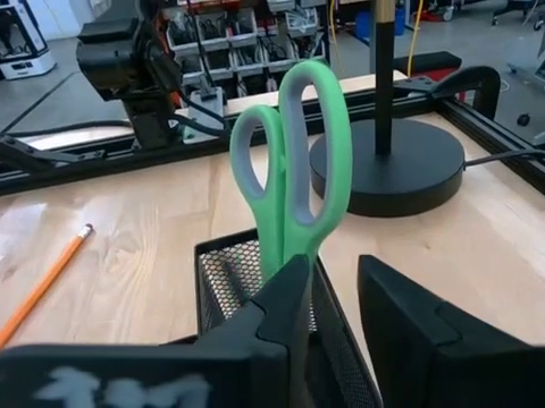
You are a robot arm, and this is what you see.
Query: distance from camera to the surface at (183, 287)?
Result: 294 mm
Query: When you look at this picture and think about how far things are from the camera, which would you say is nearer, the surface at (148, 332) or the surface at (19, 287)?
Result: the surface at (148, 332)
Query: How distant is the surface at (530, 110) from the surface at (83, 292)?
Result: 2526 mm
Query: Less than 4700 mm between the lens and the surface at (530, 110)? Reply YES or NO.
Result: YES
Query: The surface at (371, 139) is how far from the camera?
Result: 381 mm
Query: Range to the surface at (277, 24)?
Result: 1887 mm
